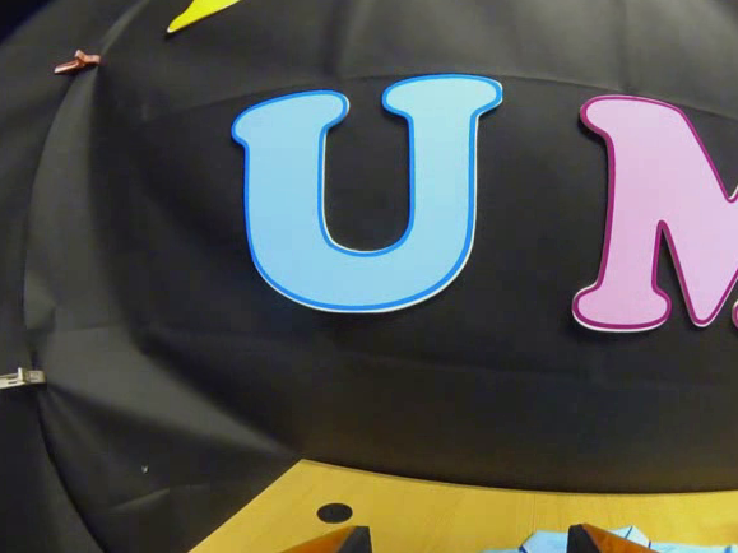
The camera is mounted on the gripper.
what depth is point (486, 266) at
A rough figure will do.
approximately 43cm
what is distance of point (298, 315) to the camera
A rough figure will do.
approximately 53cm
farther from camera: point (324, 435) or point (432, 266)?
point (324, 435)
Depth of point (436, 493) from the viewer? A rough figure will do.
approximately 52cm
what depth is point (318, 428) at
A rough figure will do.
approximately 58cm
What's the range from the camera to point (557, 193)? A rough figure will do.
approximately 39cm
